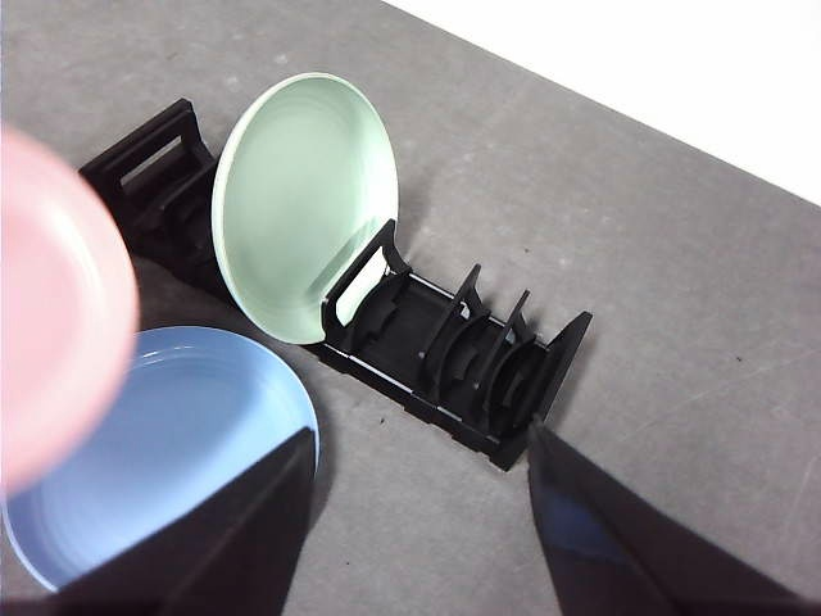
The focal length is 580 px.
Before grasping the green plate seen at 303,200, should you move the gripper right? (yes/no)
No
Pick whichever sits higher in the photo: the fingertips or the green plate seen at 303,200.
The green plate seen at 303,200 is higher in the photo.
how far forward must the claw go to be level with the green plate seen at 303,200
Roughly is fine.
In the gripper's forward direction, the gap from the tips to the green plate seen at 303,200 measures 35 cm.
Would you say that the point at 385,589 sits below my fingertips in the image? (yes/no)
Yes.
